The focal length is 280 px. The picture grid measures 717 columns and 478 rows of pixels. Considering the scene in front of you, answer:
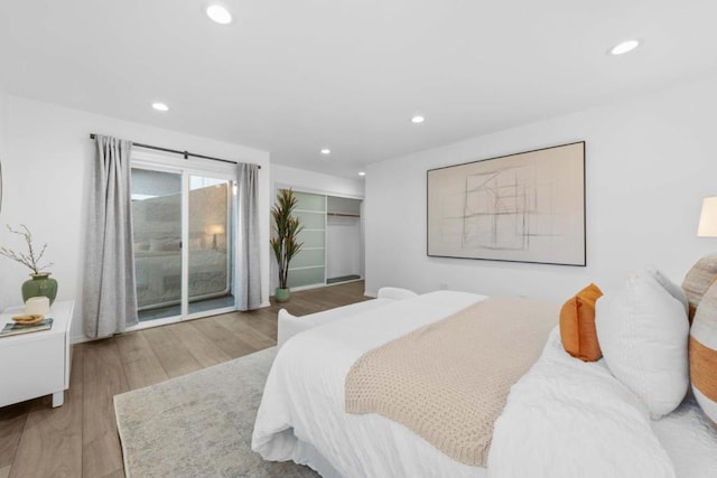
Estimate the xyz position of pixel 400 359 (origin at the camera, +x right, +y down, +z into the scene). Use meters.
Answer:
(0.18, 0.50, 1.18)

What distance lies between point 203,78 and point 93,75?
0.88m

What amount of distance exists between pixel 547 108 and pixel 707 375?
2.96m

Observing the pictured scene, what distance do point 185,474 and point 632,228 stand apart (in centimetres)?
393

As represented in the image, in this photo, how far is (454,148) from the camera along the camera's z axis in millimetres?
4008

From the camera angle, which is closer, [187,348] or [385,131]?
[187,348]

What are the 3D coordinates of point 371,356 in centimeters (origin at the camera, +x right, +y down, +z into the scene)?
(5, 50, 120)

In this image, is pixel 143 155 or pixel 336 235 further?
pixel 336 235

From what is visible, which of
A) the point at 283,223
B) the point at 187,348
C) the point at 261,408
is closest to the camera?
the point at 261,408

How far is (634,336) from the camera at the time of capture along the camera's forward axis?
870 millimetres

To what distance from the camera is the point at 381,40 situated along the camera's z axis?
1.92 meters

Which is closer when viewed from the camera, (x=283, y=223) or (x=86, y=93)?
(x=86, y=93)

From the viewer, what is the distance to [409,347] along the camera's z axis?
131 cm

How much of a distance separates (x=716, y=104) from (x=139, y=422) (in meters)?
4.90

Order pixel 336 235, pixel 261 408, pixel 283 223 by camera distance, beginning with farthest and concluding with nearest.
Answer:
1. pixel 336 235
2. pixel 283 223
3. pixel 261 408

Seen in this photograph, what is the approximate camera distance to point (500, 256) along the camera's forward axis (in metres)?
3.53

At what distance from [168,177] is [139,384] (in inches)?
101

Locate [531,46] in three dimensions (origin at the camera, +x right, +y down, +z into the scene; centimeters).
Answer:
(120, -134, 197)

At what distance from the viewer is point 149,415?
1810mm

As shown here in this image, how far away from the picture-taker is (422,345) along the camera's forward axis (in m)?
1.34

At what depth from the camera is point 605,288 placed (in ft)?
9.45

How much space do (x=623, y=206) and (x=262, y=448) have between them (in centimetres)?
362

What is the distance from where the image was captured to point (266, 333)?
334cm
